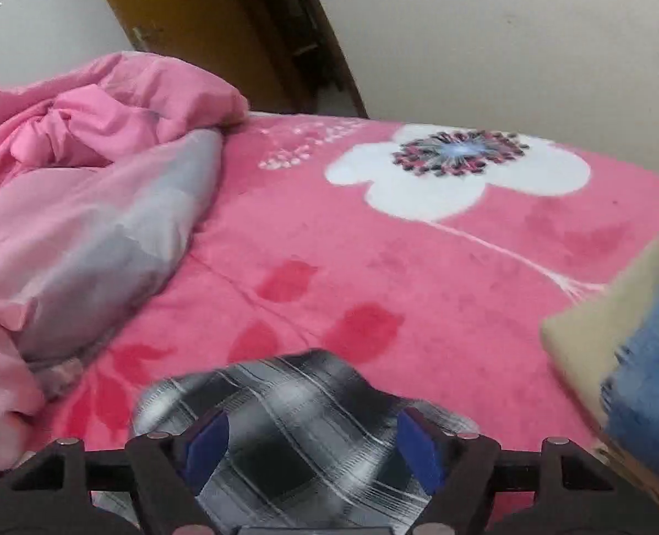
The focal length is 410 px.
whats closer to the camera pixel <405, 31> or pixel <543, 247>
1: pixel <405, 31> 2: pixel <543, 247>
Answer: 2
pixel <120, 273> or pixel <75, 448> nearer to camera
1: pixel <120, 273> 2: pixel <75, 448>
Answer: 2
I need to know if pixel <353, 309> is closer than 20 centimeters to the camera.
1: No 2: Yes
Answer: 1
